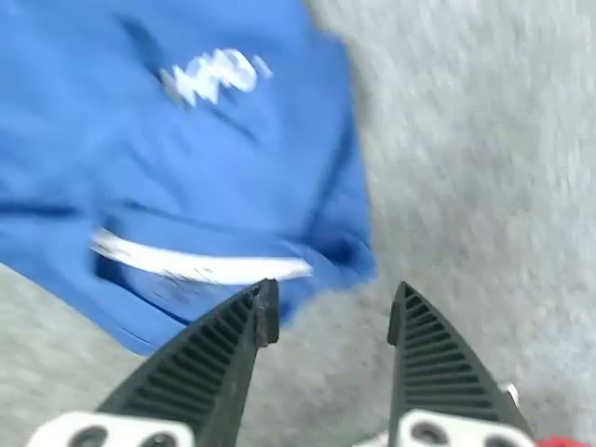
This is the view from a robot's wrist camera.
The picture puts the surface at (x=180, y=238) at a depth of 223 millimetres.
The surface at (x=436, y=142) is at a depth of 241 millimetres.
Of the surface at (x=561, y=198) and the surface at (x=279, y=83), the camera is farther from the surface at (x=561, y=198).
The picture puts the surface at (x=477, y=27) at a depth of 231 millimetres.
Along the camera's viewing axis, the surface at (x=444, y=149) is 244 millimetres out.
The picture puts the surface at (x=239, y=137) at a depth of 217 millimetres.
